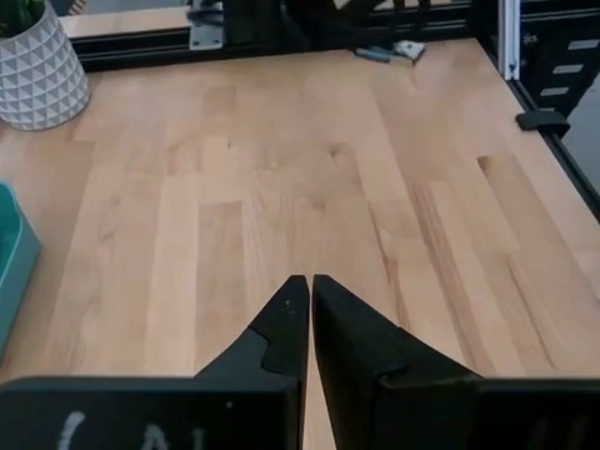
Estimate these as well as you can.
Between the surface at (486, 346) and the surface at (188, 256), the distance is 11.4 inches.
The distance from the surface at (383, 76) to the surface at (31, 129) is 19.3 inches.
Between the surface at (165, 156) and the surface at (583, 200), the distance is 18.8 inches.
